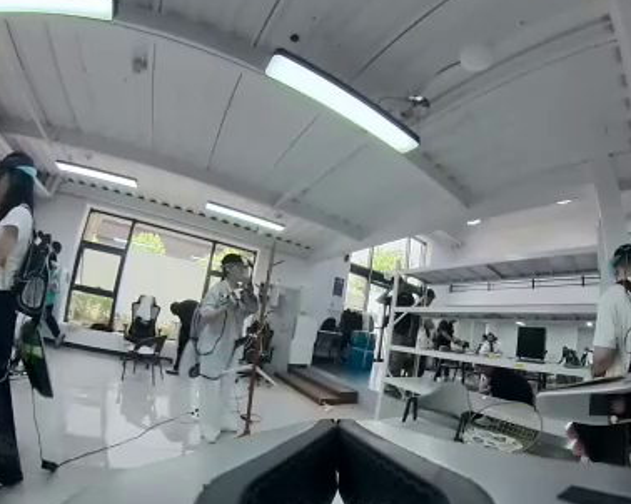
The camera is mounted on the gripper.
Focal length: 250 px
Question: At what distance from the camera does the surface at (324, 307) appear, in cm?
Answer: I'd estimate 553.3 cm.

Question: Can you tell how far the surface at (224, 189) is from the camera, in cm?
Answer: About 329.4 cm.

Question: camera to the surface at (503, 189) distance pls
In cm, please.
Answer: Looks like 238.3 cm.

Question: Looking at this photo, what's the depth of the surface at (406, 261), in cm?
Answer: The depth is 574.5 cm.

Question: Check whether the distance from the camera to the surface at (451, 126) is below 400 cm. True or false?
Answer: True

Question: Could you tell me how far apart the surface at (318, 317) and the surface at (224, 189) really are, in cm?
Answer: 334.7 cm

